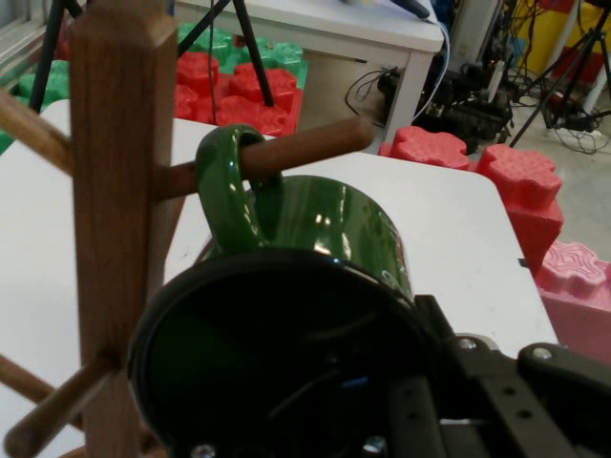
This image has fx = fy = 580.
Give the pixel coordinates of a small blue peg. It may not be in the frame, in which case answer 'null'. null
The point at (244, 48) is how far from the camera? That's 48.8 inches.
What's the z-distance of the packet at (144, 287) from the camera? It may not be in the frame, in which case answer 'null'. null
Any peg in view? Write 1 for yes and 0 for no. 1
